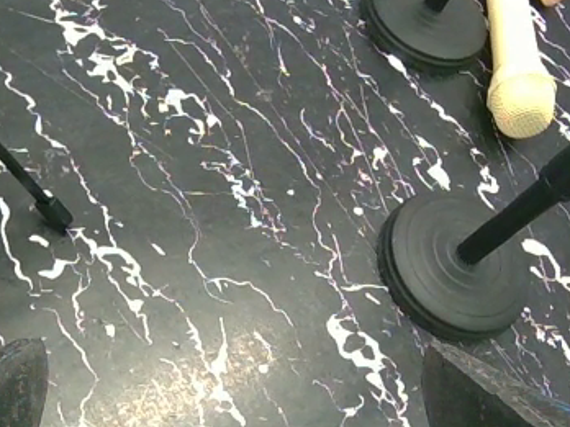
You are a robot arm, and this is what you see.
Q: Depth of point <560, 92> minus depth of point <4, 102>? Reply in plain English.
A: Around 7.1 inches, I think.
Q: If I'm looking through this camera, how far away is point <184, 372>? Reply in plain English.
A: That's 13.9 inches.
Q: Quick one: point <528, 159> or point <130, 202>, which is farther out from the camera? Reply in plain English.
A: That would be point <528, 159>.
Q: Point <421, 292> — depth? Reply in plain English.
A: About 16.3 inches from the camera.
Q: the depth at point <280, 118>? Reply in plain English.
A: It's 18.4 inches away.
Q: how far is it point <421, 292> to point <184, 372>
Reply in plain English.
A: My estimate is 6.4 inches.
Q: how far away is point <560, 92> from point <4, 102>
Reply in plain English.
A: They're about 17.9 inches apart.
